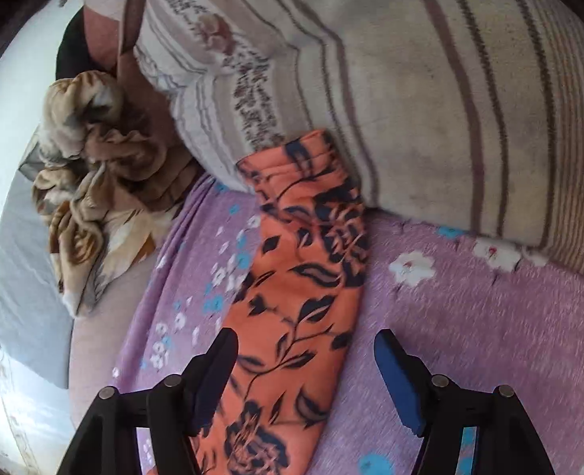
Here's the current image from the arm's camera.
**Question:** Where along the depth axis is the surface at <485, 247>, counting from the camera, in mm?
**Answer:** 108 millimeters

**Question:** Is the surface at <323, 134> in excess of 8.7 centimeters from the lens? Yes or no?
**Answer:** yes

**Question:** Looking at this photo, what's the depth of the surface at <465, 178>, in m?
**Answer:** 0.096 meters

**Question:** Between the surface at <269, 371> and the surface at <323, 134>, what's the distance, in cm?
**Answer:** 16.7 centimeters

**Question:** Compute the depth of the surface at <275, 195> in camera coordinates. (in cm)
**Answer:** 17.4 centimeters

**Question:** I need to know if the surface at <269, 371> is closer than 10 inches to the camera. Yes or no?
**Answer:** yes

